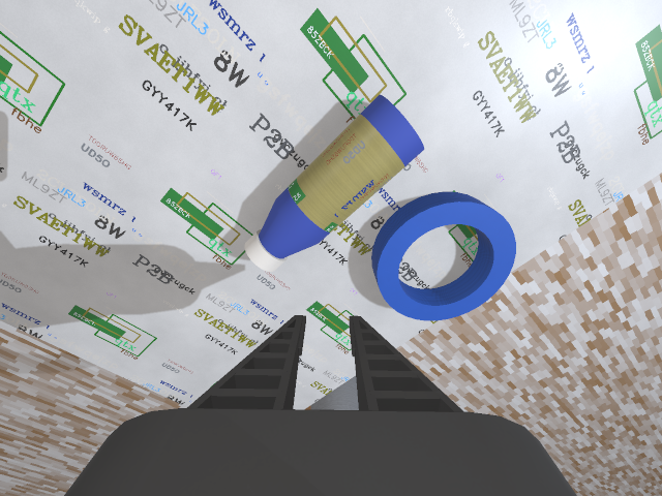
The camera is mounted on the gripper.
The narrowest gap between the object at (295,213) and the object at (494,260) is 3.3 centimeters.
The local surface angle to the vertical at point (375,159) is 90 degrees.
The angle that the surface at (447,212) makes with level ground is 0 degrees.
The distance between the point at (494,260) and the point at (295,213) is 16.2 centimeters.
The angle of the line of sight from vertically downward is 28 degrees.
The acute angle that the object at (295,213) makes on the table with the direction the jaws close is 45 degrees.
